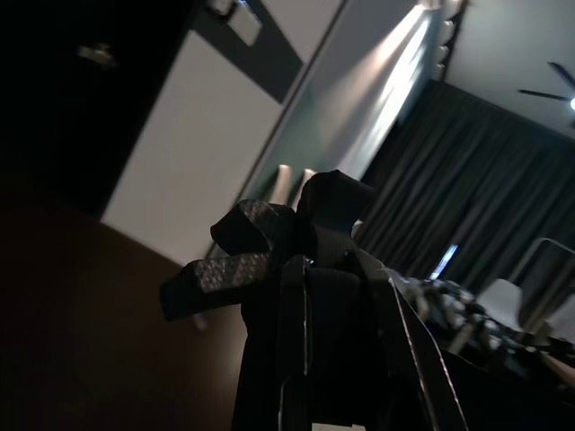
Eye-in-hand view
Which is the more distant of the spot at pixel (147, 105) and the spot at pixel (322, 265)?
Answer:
the spot at pixel (147, 105)
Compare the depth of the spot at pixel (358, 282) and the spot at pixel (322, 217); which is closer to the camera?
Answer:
the spot at pixel (358, 282)
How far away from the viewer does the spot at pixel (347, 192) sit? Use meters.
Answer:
0.124 m
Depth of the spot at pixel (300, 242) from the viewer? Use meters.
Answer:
0.121 m
